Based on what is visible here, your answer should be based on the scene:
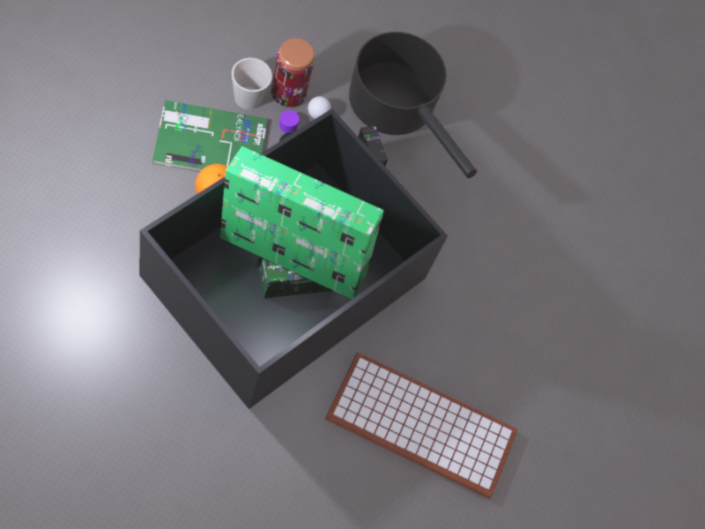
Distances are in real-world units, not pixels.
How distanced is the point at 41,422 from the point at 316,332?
0.461 meters

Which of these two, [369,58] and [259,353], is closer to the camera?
[259,353]

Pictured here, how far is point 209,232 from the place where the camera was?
2063 millimetres

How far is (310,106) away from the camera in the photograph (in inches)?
86.01

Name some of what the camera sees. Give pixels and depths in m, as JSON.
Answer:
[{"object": "pot", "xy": [402, 84], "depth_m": 2.274}, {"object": "cylinder", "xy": [289, 121], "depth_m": 2.170}]

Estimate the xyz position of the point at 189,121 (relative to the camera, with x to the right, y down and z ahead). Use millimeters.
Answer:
(-295, -259, 2150)

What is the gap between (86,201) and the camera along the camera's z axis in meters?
2.061

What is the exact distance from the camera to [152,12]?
88.72 inches

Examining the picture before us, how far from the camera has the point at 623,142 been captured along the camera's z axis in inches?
90.84

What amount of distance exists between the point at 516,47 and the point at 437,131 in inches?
14.08

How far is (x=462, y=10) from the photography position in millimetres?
2381

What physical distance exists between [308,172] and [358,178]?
0.122 m

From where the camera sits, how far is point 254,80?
2.198 meters

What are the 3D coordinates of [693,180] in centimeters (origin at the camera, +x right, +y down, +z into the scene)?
(66.1, -16.3, 229.7)

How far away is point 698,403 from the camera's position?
209.1cm

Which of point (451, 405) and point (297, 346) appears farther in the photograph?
point (451, 405)

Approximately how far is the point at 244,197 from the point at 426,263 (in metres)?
0.338

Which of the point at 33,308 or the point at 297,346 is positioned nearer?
the point at 297,346
